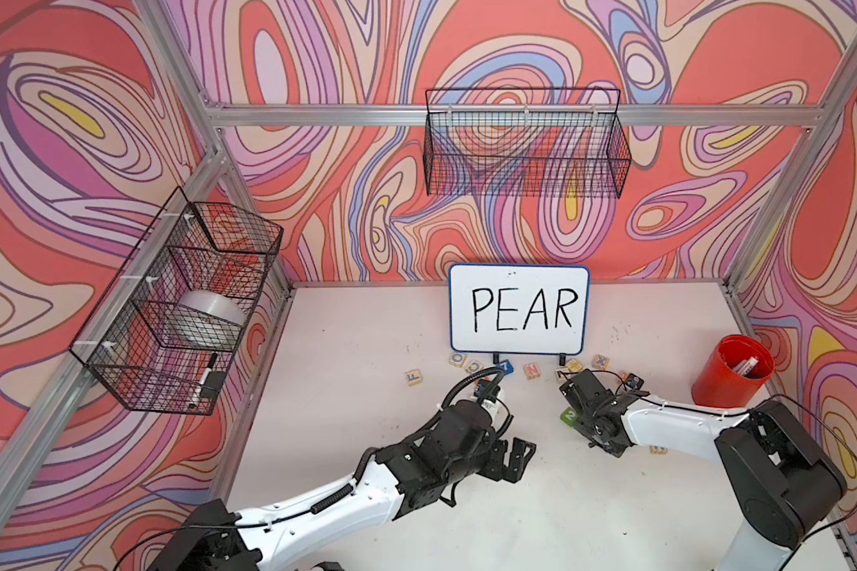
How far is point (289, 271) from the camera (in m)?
1.229
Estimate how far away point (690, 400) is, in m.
1.009
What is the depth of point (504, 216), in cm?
112.2
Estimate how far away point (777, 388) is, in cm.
108.2
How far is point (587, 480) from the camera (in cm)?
90.3
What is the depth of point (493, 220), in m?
1.132
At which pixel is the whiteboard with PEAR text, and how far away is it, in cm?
(509, 309), 102.4 cm
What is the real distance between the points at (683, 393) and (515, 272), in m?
0.451
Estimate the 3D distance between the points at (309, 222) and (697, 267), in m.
0.993
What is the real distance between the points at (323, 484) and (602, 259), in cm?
90.9
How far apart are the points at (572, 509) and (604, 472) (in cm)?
9.7
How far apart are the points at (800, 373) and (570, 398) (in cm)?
57.4
